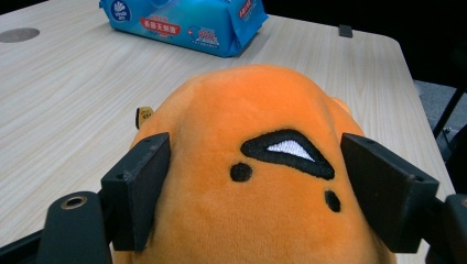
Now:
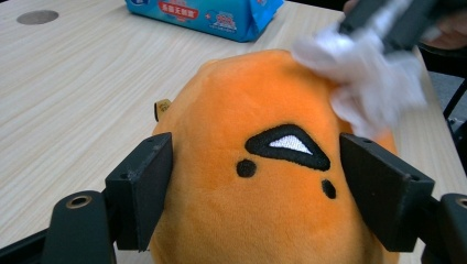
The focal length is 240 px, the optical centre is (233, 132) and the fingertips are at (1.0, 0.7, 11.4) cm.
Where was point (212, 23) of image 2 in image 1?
[194, 39]
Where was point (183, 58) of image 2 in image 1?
[164, 75]
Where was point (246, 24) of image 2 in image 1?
[228, 40]
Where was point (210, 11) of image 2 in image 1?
[192, 27]
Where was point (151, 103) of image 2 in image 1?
[127, 121]
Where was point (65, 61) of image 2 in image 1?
[40, 79]
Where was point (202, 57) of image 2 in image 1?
[183, 73]
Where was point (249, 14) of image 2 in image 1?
[231, 30]
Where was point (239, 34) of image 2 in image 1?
[222, 50]
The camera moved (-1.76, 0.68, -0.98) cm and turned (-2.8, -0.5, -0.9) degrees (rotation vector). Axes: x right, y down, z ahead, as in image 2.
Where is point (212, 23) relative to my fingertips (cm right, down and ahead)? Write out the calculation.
Same point in image 1: (194, 39)
Lens distortion: small
Corrected for the turn = (194, 39) rotated by (2.8, 0.5, 0.9) degrees = (197, 25)
Shift in x = 197 - 212 = -15 px
Pixels from centre = 197 - 233 = -36 px
Depth = (focal length * move right - pixels from centre * move ahead) / shift = (240 * (-1.76) - (-36) * (-0.98)) / (-15) = (-422.4 - 35.28) / (-15) = -457.68 / (-15) = 30.5 cm
Right of the camera = (x - centre x) * depth / focal length = (212 - 233) * 30.5 / 240 = -2.7 cm
Down from the camera = (y - centre y) * depth / focal length = (23 - 132) * 30.5 / 240 = -13.9 cm
From the fingertips = (right, down, depth) - fingertips = (-2.7, -13.9, 30.5) - (1.0, 0.7, 11.4) = (-3.7, -14.6, 19.1) cm
Between the fingers? no
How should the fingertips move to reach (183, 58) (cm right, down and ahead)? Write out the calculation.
Same point in image 1: (164, 75)
Lens distortion: small
Corrected for the turn = (164, 75) rotated by (2.8, 0.5, 0.9) degrees = (166, 62)
Shift in x = 166 - 183 = -17 px
Pixels from centre = 166 - 233 = -67 px
Depth = (focal length * move right - pixels from centre * move ahead) / shift = (240 * (-1.76) - (-67) * (-0.98)) / (-17) = (-422.4 - 65.66) / (-17) = -488.06 / (-17) = 28.7 cm
Right of the camera = (x - centre x) * depth / focal length = (183 - 233) * 28.7 / 240 = -6.0 cm
Down from the camera = (y - centre y) * depth / focal length = (58 - 132) * 28.7 / 240 = -8.8 cm
From the fingertips = (right, down, depth) - fingertips = (-6.0, -8.8, 28.7) - (1.0, 0.7, 11.4) = (-7.0, -9.5, 17.3) cm
Between the fingers? no
